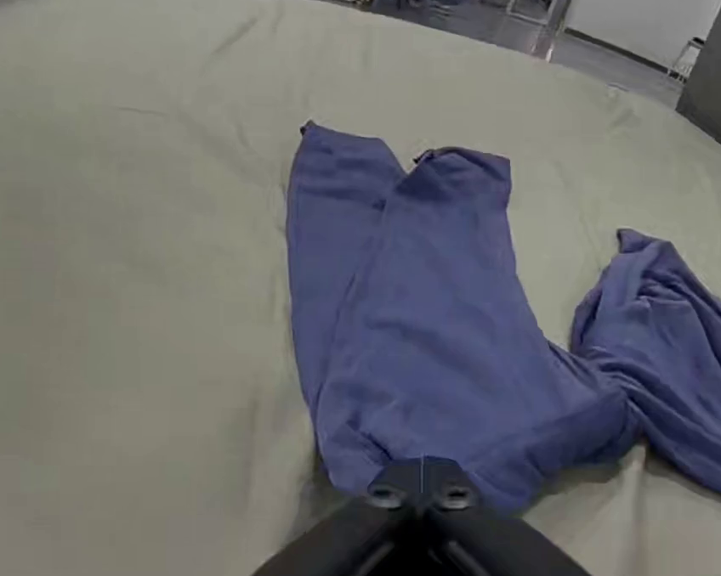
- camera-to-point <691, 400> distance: 0.293m
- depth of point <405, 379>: 0.278m
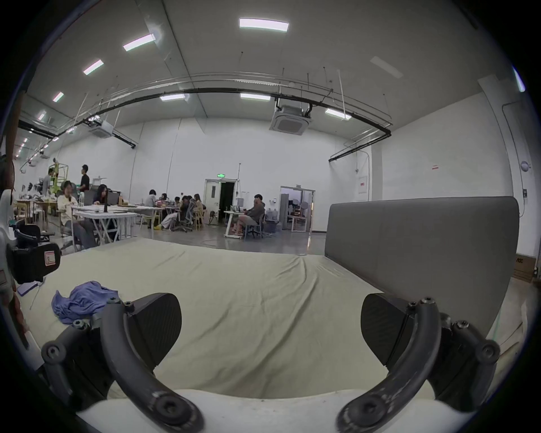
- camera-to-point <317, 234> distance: 7.109m
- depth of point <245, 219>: 4.265m
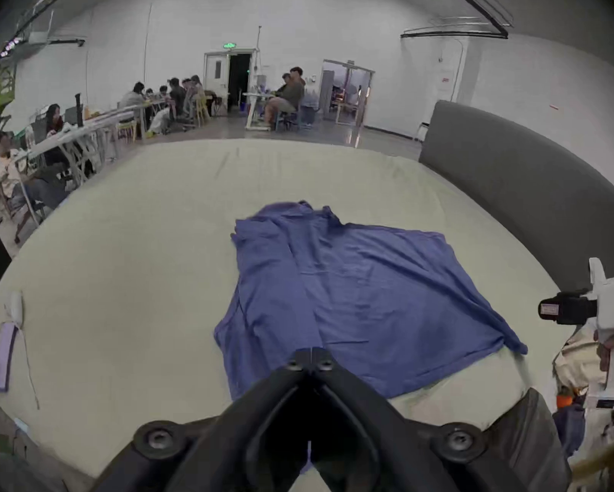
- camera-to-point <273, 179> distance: 0.714m
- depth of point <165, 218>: 0.472m
